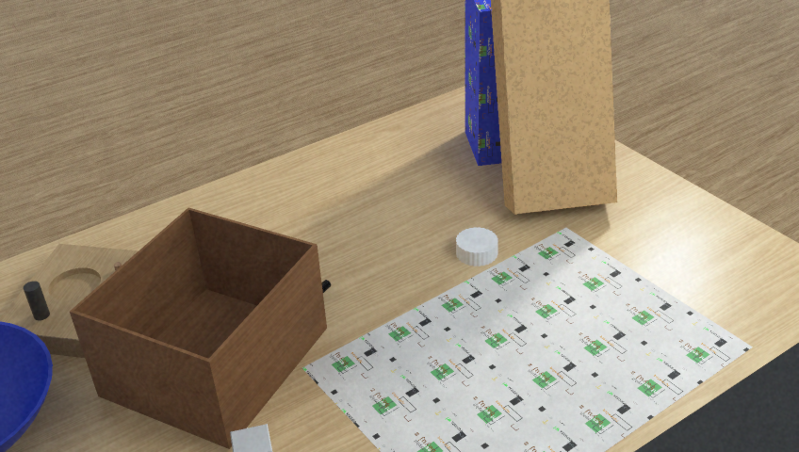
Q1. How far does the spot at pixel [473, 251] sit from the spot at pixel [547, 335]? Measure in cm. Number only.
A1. 11.2

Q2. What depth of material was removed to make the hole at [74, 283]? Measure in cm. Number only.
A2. 0.6

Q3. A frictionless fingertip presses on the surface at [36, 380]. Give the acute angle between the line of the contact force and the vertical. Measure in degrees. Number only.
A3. 50

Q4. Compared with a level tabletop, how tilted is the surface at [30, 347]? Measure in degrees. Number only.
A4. 61

